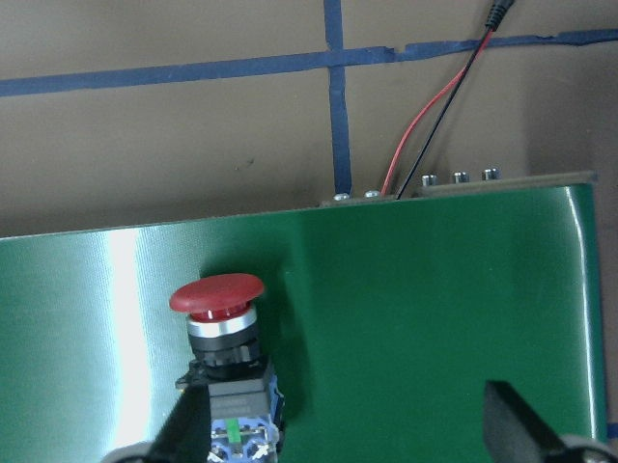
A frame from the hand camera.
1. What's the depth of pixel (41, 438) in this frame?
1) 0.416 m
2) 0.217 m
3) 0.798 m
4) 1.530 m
2
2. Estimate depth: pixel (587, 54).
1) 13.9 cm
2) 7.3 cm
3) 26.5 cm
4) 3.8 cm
3
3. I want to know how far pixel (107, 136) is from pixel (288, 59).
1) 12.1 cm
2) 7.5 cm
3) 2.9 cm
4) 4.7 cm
1
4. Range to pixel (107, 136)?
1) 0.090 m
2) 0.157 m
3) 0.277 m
3
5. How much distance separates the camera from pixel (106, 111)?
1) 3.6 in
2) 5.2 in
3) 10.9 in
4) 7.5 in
3
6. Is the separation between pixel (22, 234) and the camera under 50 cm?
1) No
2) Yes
2
